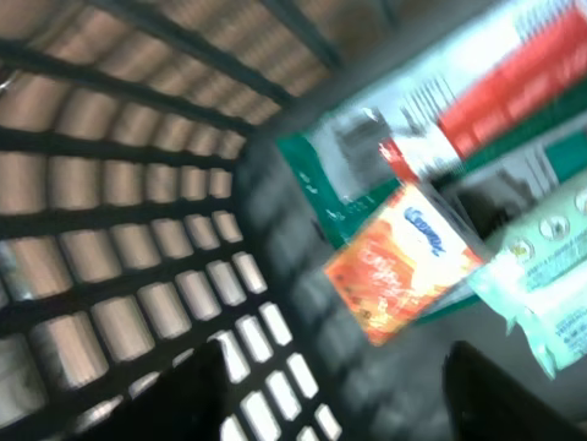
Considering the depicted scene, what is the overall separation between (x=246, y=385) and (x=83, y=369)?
0.265 ft

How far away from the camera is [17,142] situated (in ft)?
0.504

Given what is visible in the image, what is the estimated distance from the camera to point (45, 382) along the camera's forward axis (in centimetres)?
14.3

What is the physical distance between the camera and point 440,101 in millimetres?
205

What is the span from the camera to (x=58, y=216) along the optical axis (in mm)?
168

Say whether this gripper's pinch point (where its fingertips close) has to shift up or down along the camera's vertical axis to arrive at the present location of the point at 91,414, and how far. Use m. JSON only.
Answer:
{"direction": "down", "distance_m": 0.035}

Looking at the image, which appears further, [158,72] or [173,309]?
[173,309]

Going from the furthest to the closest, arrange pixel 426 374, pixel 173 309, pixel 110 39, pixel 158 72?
1. pixel 426 374
2. pixel 173 309
3. pixel 158 72
4. pixel 110 39

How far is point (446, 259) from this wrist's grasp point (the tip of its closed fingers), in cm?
10.7

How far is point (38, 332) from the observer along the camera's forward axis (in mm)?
148

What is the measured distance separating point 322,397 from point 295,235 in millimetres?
102

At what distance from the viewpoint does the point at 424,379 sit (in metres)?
0.236

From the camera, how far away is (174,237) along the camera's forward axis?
216mm

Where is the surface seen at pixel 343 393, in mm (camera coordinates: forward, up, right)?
(256, -113, 33)

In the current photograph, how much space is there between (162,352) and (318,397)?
0.357 ft

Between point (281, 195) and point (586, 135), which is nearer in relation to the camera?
point (586, 135)

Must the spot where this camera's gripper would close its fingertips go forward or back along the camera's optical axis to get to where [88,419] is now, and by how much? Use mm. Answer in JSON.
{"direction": "forward", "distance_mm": 52}

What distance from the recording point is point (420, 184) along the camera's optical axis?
0.195m

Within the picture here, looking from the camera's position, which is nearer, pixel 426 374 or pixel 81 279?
pixel 81 279

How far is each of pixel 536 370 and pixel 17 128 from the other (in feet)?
0.878

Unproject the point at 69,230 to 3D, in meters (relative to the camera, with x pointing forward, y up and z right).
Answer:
(0.171, -0.004, -0.091)

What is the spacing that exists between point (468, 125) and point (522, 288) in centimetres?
8.8

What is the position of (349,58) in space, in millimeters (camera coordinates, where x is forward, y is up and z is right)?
(220, 91, 31)

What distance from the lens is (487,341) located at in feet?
0.714

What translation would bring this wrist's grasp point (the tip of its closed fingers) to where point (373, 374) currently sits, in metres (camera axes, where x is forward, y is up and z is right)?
(0.154, -0.064, 0.043)

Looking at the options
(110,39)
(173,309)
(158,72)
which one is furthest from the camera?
(173,309)

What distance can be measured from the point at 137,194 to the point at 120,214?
0.014m
